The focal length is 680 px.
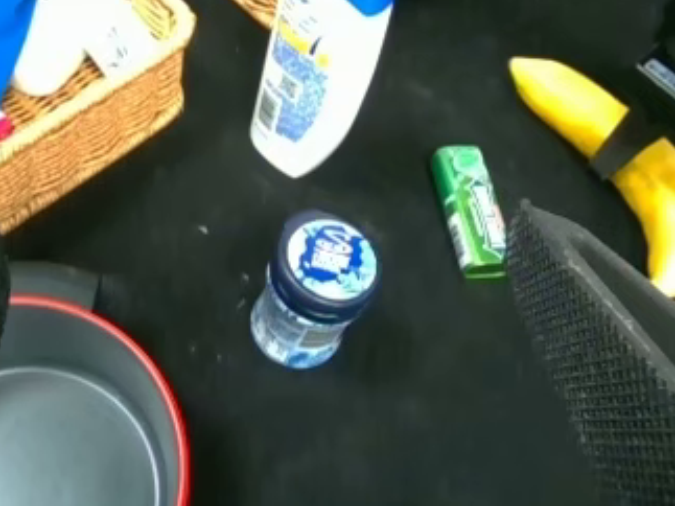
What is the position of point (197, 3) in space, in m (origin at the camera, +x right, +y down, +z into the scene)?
(-0.099, -0.176, 0.468)

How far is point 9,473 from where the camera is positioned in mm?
291

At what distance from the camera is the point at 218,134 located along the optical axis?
0.42 m

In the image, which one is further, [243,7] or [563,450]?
[243,7]

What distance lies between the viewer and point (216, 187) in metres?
0.40

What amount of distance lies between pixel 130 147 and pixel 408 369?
0.20 meters

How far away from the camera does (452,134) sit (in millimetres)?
465

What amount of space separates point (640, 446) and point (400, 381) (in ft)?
0.88

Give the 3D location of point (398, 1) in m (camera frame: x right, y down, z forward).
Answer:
(0.042, -0.187, 0.520)

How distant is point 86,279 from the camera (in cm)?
29.7

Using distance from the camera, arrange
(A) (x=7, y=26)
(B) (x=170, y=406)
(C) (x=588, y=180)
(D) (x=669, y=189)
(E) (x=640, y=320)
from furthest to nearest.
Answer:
(C) (x=588, y=180)
(D) (x=669, y=189)
(A) (x=7, y=26)
(B) (x=170, y=406)
(E) (x=640, y=320)

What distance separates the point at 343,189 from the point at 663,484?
0.33 metres

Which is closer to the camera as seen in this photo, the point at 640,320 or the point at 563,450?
the point at 640,320

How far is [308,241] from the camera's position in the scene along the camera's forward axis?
300 millimetres

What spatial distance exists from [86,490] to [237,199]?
18.2 cm

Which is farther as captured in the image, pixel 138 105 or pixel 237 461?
pixel 138 105

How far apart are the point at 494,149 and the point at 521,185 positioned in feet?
0.10

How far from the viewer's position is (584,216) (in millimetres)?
457

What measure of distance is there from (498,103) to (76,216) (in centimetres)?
29.3

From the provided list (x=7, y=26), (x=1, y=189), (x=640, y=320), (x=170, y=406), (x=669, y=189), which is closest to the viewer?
(x=640, y=320)

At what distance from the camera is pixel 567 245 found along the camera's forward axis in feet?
0.41

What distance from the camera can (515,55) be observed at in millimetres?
517

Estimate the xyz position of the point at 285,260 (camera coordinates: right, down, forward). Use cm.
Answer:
(-2.4, 0.3, 29.5)
